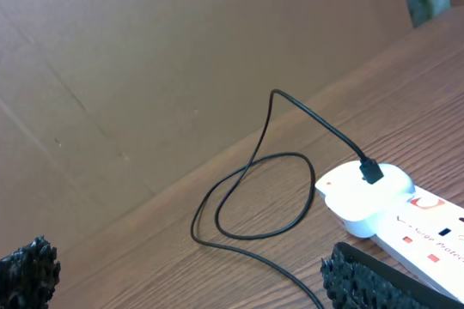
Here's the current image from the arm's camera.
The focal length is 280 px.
Q1. lateral delta fingertips to the white adapter at [366, 202]
A1. Right by 147 millimeters

Q2. Left of the end effector or right of it, where's the socket at [405, 214]?
A2. Right

Q3. Would the gripper still be short of the socket at [405, 214] after advancing 200 millimeters in the direction it points?
A3. No

Q4. what's the forward distance to the white adapter at [366, 202] from the fingertips along the approach axis
A4. ~131 millimeters

